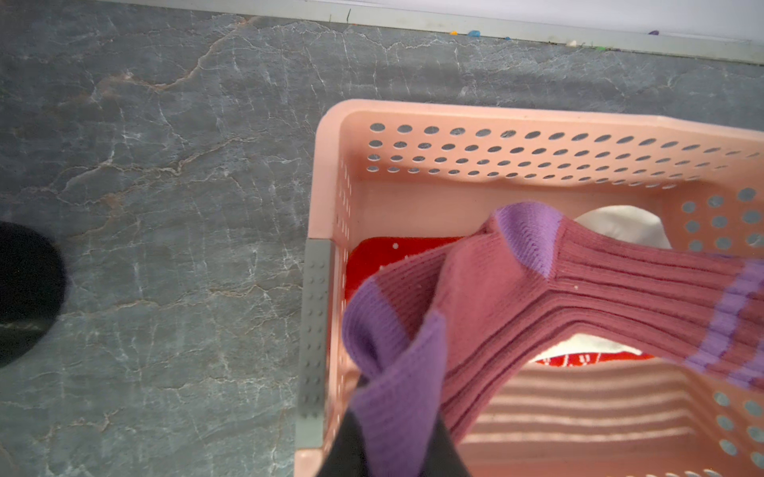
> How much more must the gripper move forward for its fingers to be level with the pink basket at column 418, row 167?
I'd say 4.9 in.
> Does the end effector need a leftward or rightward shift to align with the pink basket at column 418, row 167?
That's right.
